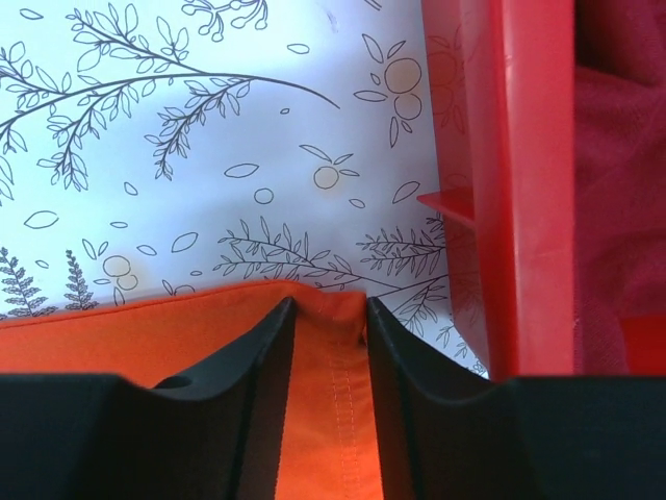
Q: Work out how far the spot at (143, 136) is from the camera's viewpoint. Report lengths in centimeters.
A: 12.9 centimetres
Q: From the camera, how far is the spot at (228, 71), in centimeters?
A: 12.8 centimetres
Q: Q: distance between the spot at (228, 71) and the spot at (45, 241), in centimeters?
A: 8.2 centimetres
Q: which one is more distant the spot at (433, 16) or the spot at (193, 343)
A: The spot at (193, 343)
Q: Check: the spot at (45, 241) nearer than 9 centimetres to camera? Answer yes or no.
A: No
